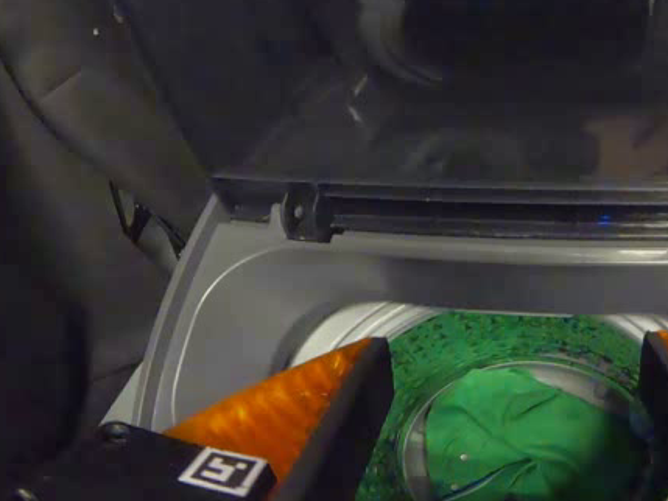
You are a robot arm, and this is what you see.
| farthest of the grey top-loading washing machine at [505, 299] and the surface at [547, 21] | grey top-loading washing machine at [505, 299] |
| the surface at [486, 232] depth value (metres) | 0.248 |
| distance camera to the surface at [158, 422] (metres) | 0.260 |
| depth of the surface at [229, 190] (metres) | 0.308 |
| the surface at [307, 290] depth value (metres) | 0.313 |
